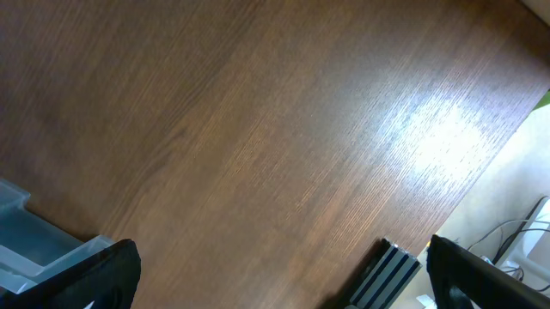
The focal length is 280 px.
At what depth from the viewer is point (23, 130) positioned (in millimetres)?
359

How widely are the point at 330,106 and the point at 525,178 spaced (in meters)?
1.268

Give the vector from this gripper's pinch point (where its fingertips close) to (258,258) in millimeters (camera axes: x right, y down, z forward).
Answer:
(-21, 119, 311)

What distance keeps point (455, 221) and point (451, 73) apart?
103.6 centimetres

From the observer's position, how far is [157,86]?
1.168 ft

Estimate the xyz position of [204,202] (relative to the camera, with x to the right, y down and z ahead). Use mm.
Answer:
(-95, 69, 387)

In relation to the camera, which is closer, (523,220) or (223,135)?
(223,135)

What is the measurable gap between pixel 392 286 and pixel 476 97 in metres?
0.293

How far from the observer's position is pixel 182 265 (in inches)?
15.84

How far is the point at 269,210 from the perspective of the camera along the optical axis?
15.48 inches

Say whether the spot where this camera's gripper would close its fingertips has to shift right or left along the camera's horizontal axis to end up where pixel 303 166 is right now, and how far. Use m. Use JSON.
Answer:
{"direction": "right", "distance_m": 0.043}

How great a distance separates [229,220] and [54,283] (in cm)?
33.3

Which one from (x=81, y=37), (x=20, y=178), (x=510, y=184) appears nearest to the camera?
(x=81, y=37)

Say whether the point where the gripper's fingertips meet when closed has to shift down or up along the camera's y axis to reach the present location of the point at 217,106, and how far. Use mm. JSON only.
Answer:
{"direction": "up", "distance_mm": 97}

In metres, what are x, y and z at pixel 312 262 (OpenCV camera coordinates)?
(0.059, 0.161, 0.411)

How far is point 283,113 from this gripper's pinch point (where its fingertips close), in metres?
0.289

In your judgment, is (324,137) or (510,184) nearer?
(324,137)

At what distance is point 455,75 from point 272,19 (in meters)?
0.253

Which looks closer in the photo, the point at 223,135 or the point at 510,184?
the point at 223,135

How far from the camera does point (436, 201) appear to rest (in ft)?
1.319

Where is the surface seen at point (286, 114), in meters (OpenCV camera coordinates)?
(0.019, -0.051, 0.370)

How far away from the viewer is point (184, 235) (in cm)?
39.4

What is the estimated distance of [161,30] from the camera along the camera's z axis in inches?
13.55

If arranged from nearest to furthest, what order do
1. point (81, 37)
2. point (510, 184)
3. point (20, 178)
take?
1. point (81, 37)
2. point (20, 178)
3. point (510, 184)

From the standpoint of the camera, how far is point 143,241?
1.290 feet

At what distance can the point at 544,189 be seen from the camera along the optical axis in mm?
1172

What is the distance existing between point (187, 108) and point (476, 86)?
1.275 ft
